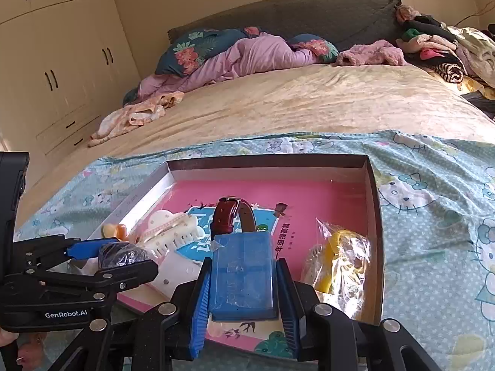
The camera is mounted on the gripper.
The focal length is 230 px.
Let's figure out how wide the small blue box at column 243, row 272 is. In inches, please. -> Roughly 1.1 inches.
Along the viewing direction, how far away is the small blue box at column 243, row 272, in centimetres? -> It's roughly 10.1 centimetres from the lens.
